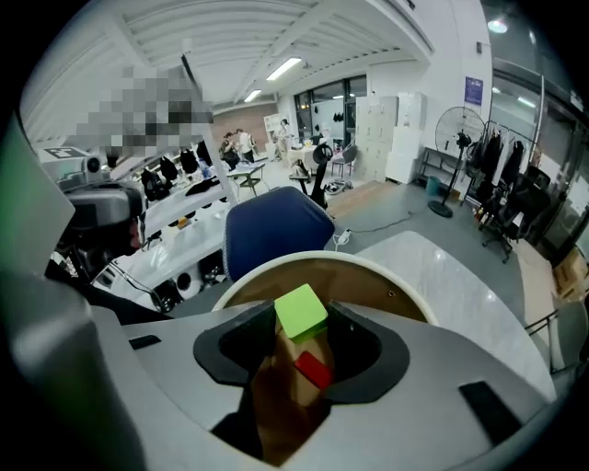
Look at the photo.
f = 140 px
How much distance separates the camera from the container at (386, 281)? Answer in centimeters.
Maybe 11 centimeters.

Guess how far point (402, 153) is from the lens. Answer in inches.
It's about 77 inches away.

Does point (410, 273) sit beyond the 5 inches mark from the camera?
yes

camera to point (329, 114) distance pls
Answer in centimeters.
Roughly 353 centimeters.

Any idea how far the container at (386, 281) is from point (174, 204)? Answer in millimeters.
Roughly 1248 millimeters.

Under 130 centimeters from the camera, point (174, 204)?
yes

